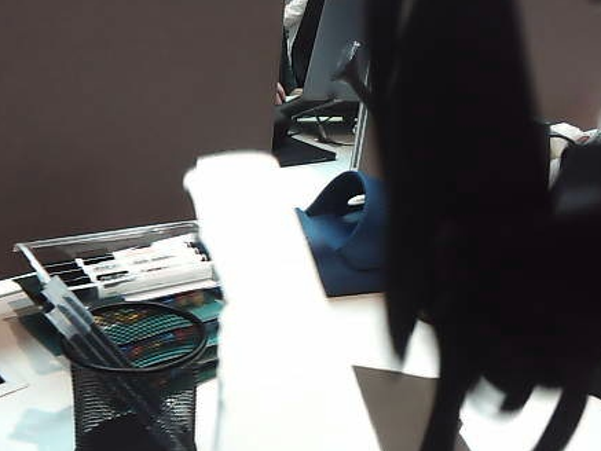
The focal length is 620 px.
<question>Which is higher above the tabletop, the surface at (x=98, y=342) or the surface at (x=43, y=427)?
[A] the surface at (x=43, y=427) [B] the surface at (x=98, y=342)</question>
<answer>B</answer>
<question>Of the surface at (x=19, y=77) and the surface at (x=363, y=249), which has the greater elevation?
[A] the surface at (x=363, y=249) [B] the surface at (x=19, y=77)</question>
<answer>B</answer>
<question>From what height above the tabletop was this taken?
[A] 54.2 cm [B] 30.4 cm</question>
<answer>B</answer>
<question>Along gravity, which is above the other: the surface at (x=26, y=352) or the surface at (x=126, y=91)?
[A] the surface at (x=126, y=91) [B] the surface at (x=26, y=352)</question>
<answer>A</answer>
